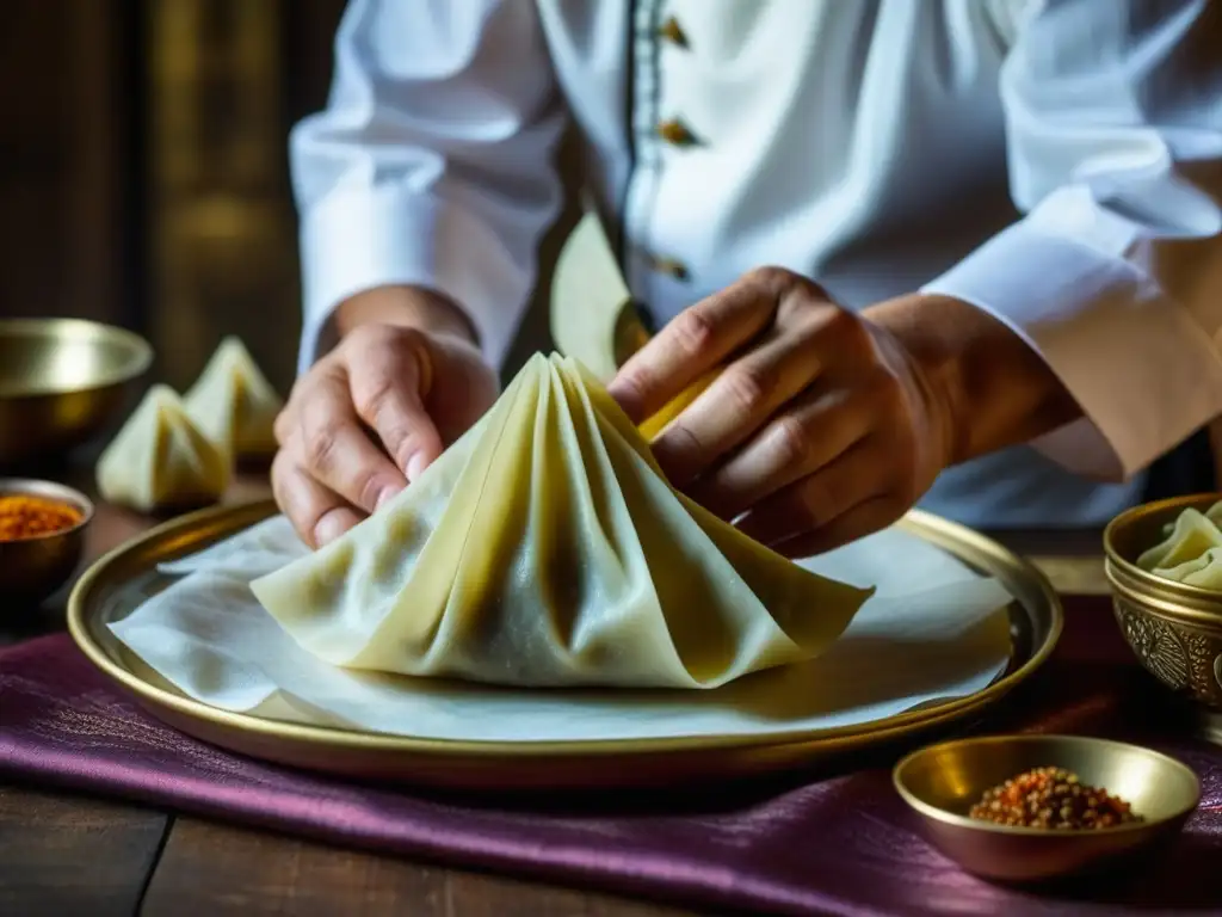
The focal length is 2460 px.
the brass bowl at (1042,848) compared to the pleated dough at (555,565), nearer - the brass bowl
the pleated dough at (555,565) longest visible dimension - 23.4 cm
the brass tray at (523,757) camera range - 84.1 cm
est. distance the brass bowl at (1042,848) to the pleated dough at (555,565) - 23.7 cm
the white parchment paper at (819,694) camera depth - 92.8 cm
